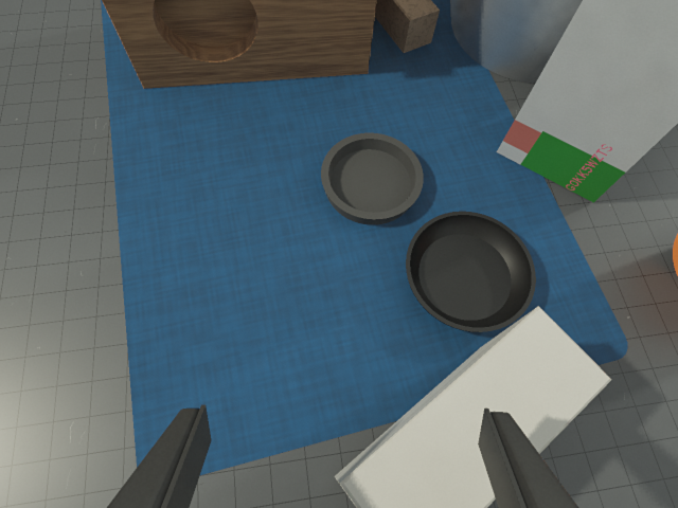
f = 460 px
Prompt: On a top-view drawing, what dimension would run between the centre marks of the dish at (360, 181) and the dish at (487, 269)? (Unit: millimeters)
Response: 66 millimeters.

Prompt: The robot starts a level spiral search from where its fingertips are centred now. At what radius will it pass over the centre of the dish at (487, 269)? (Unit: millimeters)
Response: 92 millimeters.

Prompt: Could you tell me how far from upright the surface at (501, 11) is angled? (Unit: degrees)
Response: 10 deg.

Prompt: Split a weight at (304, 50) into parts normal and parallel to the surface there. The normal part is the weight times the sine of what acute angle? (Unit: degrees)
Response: 0 deg.

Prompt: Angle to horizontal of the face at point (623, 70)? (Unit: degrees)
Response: 90 deg.

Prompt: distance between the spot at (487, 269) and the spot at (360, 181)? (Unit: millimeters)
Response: 75 millimeters.

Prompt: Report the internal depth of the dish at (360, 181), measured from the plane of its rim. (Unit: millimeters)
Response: 7 millimeters.

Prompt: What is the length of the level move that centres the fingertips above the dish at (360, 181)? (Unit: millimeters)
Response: 122 millimeters.

